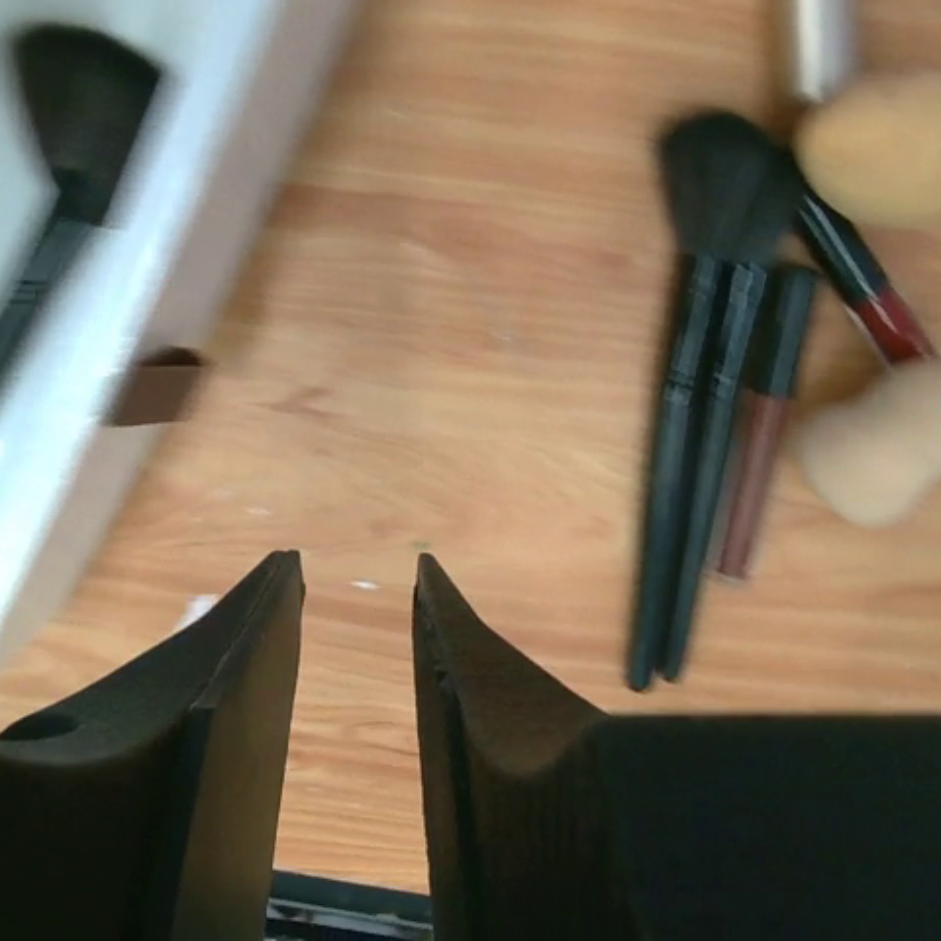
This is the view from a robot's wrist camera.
Operator: Wiping the photo from its left edge toward its right edge, which gets reached sooner, the big-bristled black brush @ (724, 165) or the beige gourd-shaped sponge @ (908, 436)?
Robot: the big-bristled black brush
Operator: In image terms, which way, left or right, should the gripper shift to go from the beige gourd-shaped sponge @ (908, 436) over to the big-bristled black brush @ (724, 165)?
Robot: left
